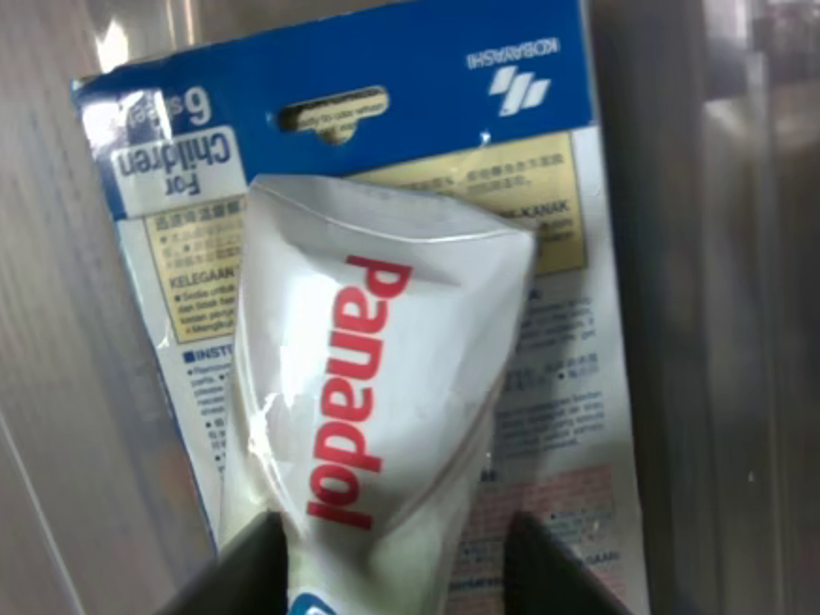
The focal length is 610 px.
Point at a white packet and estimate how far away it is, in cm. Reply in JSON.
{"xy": [382, 294], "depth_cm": 9.6}
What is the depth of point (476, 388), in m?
0.099
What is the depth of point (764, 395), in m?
0.165
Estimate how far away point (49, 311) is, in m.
0.163
